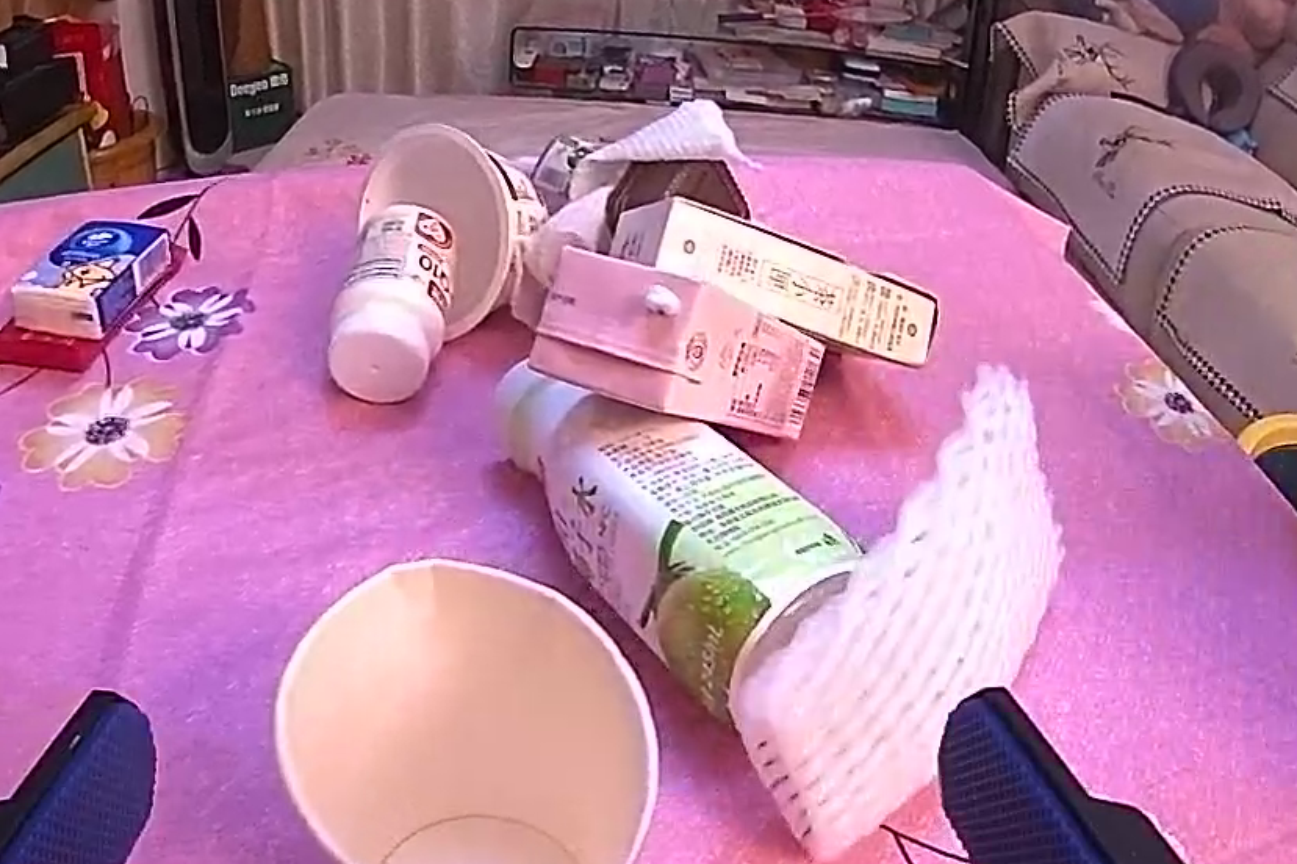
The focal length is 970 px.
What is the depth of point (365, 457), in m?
0.35
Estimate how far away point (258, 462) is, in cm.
34.6
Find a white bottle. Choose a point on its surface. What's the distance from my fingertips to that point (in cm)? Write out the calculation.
Where the fingertips would meet: pixel (531, 693), depth ≈ 13.1 cm
White bottle: pixel (388, 318), depth ≈ 36.0 cm
Forward = object depth − fingertip depth = 36.0 − 13.1 = 22.9 cm
Right of the fingertips ≈ -5.4 cm
Down from the fingertips ≈ -8.1 cm
Distance = √(forward² + right² + down²) = √(22.9² + (-5.4)² + (-8.1)²) = 24.9 cm
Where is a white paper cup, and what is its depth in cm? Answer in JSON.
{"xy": [459, 727], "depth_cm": 20.3}
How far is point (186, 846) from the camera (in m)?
0.22
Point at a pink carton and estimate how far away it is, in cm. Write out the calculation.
Pixel: (650, 338)
Edges: (659, 411), (698, 280)
Size in the image = √((698 − 659)² + (411 − 280)²) = 137 px
Physical size ≈ 3.7 cm
Depth = focal length × physical size / size in the image = 970 × 3.7 / 137 = 26.2 cm
